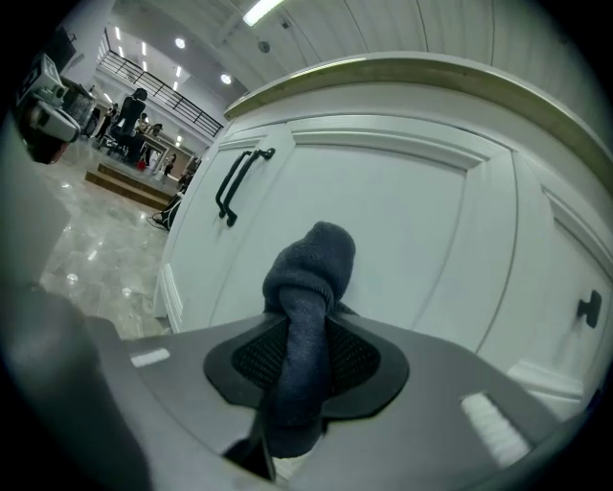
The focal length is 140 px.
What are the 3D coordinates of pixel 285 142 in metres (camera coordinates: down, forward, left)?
(-0.136, 0.172, 0.032)

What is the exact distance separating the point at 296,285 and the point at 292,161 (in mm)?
138

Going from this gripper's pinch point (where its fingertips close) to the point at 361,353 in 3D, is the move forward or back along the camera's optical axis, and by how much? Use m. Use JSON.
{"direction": "back", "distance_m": 0.042}

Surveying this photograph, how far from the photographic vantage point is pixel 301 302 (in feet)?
0.312

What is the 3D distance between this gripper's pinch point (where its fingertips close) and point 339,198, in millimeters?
95

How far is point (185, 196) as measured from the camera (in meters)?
0.339

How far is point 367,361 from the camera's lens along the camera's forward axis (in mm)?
59

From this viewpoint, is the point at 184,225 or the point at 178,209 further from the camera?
the point at 178,209

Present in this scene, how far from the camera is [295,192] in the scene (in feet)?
0.461

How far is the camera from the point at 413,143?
0.094 metres

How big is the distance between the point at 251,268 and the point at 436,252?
159mm

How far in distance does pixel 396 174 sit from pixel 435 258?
7.0 cm

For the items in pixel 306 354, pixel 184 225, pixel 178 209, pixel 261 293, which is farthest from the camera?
pixel 178 209

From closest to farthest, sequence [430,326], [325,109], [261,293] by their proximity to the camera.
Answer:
1. [430,326]
2. [261,293]
3. [325,109]

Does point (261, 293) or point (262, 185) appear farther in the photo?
point (262, 185)

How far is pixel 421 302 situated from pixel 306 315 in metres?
0.076

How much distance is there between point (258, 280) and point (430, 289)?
0.463ft

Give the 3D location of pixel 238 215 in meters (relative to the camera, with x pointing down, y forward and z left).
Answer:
(-0.035, 0.175, 0.094)

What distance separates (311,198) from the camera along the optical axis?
0.130 metres

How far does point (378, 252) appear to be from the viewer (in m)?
0.093

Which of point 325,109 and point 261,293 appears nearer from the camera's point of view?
point 261,293

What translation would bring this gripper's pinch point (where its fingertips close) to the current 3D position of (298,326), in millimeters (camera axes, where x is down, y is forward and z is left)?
(6, -14, 1)

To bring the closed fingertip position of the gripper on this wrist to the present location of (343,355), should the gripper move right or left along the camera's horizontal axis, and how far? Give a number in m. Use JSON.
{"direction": "right", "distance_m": 0.029}

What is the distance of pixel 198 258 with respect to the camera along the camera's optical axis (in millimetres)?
209

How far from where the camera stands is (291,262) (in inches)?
4.02

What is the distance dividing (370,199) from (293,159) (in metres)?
0.106

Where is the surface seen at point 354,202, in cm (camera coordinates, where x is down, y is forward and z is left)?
(-3.1, 10.9, -3.6)
